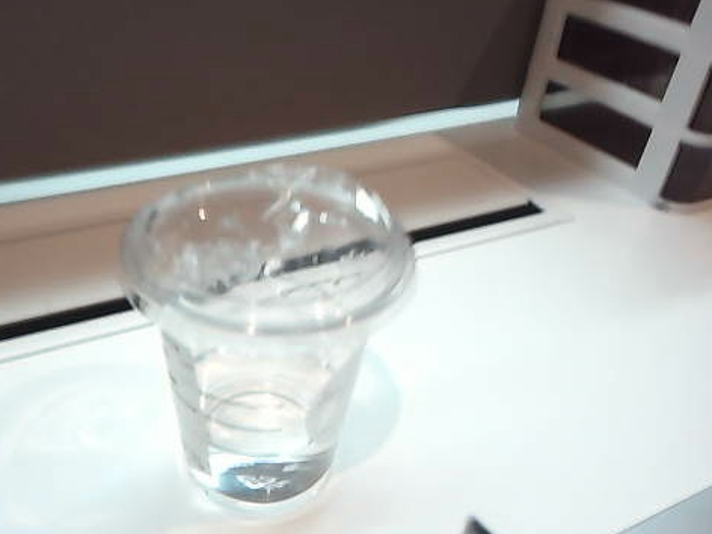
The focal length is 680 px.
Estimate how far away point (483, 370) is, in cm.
33.1
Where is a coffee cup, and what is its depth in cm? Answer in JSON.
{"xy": [264, 335], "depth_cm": 19.4}
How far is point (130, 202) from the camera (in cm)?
45.4
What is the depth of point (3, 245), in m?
0.407
